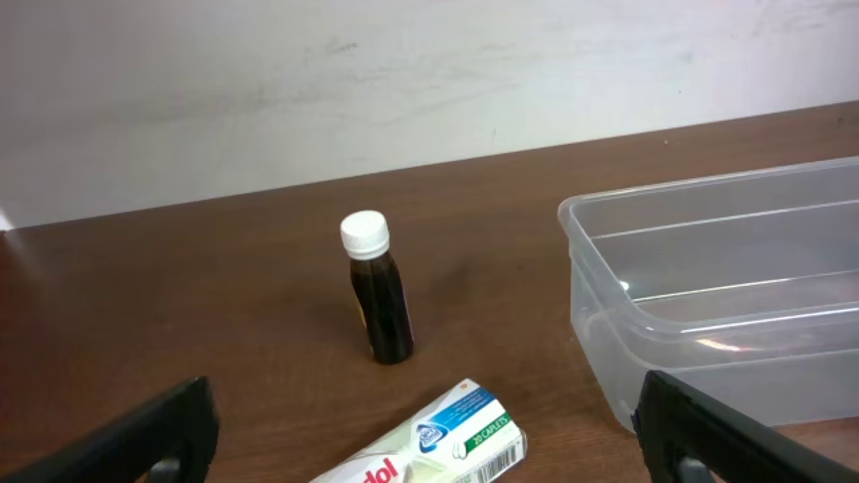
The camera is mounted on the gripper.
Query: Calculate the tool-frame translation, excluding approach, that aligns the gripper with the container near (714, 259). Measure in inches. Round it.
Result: 8 inches to the right, 3 inches down
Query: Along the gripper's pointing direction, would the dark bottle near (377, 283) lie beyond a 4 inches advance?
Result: yes
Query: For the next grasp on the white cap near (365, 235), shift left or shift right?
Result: left
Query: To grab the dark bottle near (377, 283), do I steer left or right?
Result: left
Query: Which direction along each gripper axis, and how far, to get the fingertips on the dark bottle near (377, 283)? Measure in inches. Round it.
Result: 1 inch to the left, 3 inches down, 7 inches forward
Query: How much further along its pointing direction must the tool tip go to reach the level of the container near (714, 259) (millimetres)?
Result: 217 millimetres
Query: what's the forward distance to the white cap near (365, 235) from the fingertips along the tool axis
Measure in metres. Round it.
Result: 0.18 metres
